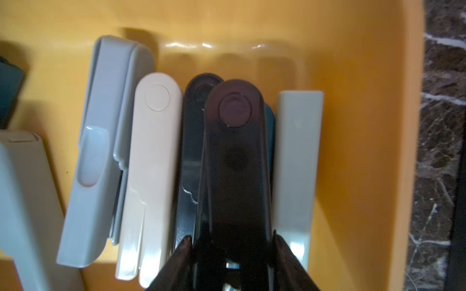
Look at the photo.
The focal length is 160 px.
Do I correct left or right to get aligned with the shallow yellow plastic storage box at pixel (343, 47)?
right
Determine if the end effector, advanced 10 centimeters along its pointing direction, would still be short of the shallow yellow plastic storage box. Answer yes or no.
no
